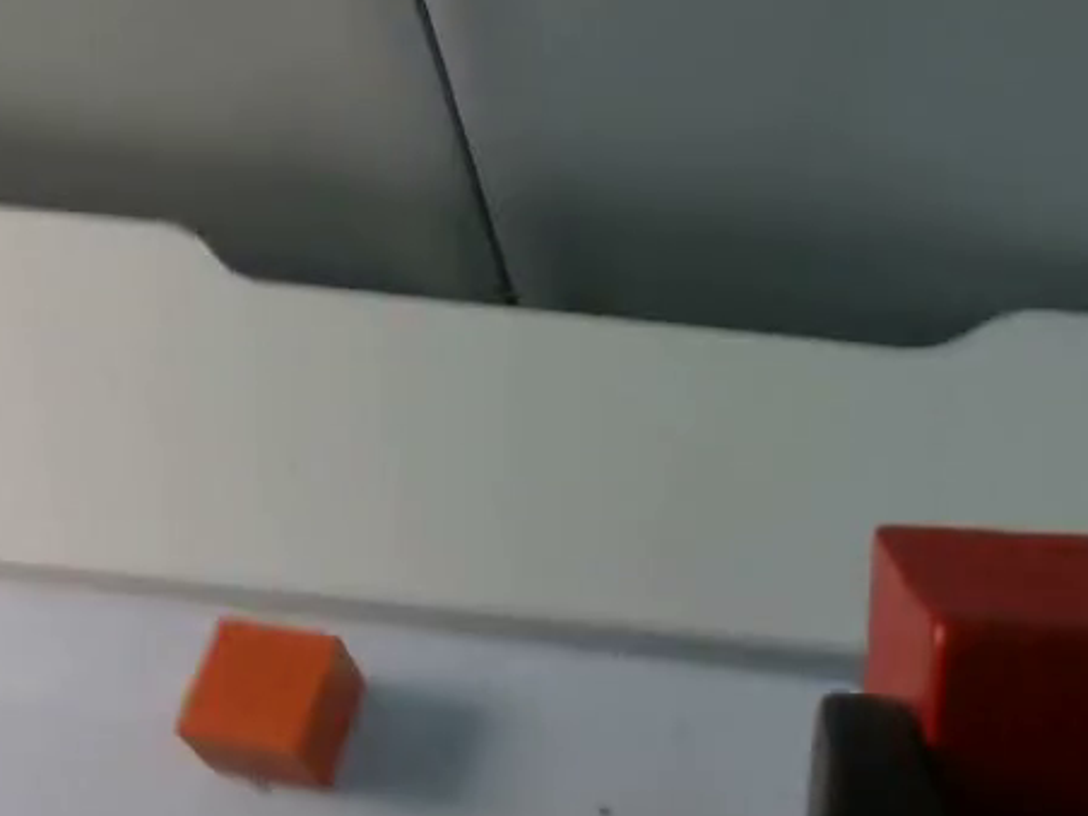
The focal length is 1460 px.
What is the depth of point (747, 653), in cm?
60.2
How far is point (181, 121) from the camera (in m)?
0.731
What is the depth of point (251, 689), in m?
0.554
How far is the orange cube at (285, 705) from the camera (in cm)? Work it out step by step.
True size ≈ 6.3 cm
Edge pixels: (195, 683), (351, 722)
Apparent size = √((351 - 195)² + (722 - 683)²) = 161 px
Distance from the camera = focal length · true size / apparent size = 1460 · 6.3 / 161 = 57.1 cm
